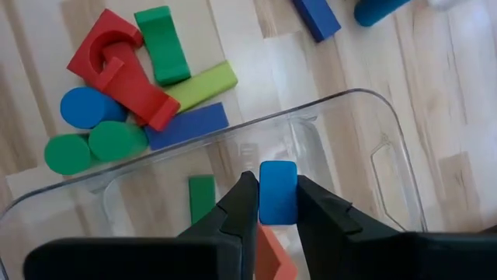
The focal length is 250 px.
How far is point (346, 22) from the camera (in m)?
0.276
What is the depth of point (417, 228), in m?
0.304
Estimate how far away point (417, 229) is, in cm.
30.4
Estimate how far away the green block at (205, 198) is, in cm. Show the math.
Physical size ≈ 2.5 cm
Endpoints: (190, 200), (215, 198)
Apparent size = √((215 - 190)² + (200 - 198)²) = 25 px
Distance = focal length × physical size / apparent size = 250 × 2.5 / 25 = 25.0 cm
